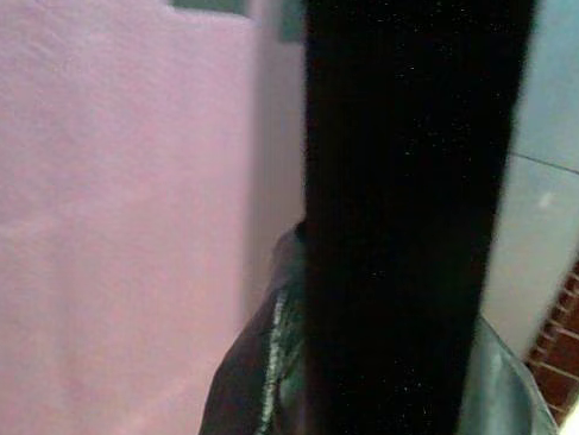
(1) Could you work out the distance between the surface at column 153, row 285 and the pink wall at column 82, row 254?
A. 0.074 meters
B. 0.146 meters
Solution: A
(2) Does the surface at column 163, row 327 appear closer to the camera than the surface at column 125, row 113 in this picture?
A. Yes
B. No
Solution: B
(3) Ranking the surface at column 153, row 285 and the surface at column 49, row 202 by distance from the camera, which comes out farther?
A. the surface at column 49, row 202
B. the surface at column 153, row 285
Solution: B
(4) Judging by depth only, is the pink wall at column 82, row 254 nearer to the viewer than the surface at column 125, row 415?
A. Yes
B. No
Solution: A
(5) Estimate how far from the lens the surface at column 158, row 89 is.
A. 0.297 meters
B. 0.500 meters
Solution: A
